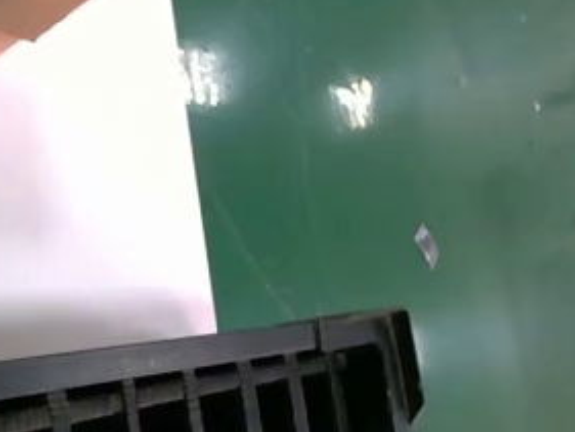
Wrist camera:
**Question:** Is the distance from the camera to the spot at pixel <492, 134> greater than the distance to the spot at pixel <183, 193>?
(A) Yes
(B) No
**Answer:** A

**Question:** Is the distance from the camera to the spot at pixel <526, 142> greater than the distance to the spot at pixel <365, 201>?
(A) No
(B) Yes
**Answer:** B

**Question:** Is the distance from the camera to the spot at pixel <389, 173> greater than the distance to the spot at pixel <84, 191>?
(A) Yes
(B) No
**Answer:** A

